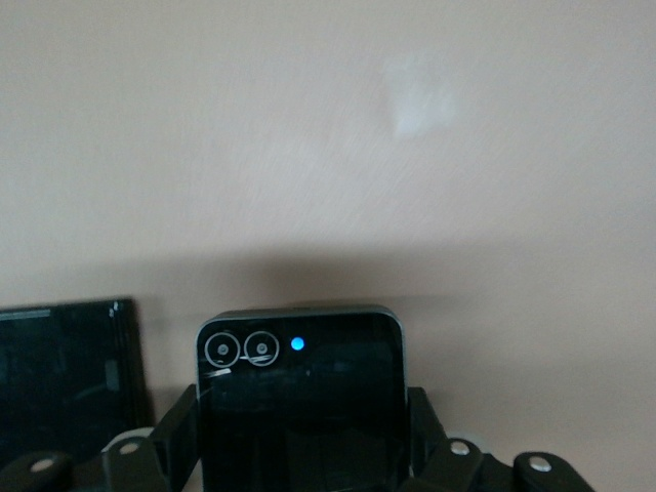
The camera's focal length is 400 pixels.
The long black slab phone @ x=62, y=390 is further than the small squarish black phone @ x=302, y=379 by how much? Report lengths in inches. about 1.0 inches
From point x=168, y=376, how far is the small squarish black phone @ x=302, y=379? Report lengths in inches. about 2.9 inches
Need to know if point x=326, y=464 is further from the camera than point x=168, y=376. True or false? false
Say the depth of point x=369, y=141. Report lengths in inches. about 6.4 inches
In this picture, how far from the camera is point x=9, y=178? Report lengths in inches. about 6.4 inches
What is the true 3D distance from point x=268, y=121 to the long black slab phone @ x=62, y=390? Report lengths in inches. about 5.4 inches
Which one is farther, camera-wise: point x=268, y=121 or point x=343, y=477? point x=268, y=121
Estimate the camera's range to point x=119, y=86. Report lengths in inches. about 6.3 inches
